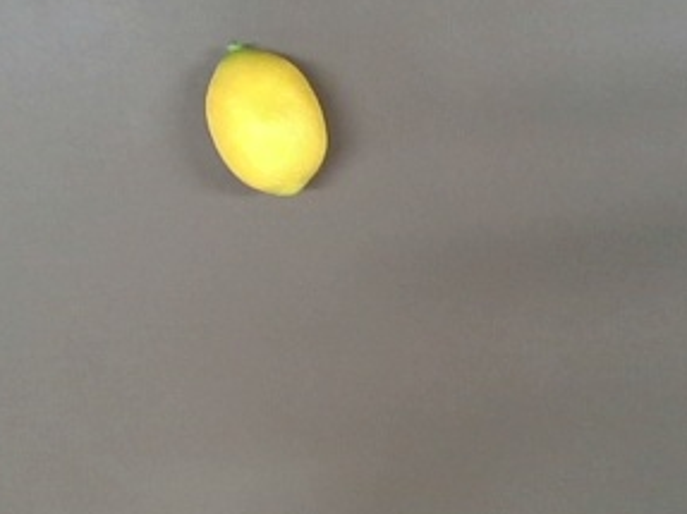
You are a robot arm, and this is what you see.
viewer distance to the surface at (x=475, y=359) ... 61.6cm
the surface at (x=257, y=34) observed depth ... 57.0cm
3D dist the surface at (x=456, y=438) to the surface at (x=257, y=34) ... 29.5cm
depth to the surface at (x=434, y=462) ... 63.0cm
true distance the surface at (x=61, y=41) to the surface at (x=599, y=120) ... 34.1cm
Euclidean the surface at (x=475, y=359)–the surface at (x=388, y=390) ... 6.0cm
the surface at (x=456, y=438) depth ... 62.7cm
